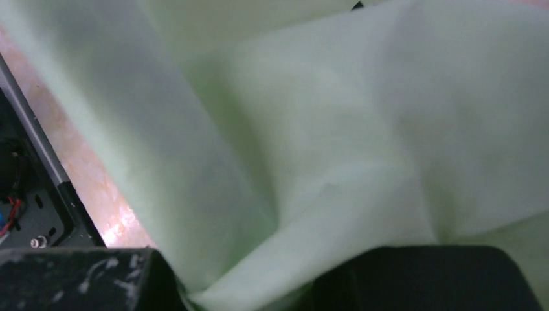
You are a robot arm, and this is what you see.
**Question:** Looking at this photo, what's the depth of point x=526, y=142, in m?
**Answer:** 0.165

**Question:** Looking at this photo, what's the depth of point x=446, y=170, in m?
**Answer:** 0.175

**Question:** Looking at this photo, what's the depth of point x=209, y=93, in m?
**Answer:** 0.234

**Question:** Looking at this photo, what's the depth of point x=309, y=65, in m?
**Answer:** 0.202

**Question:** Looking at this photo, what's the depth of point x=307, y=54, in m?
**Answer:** 0.205

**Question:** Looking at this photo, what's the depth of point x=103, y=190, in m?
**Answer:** 0.270

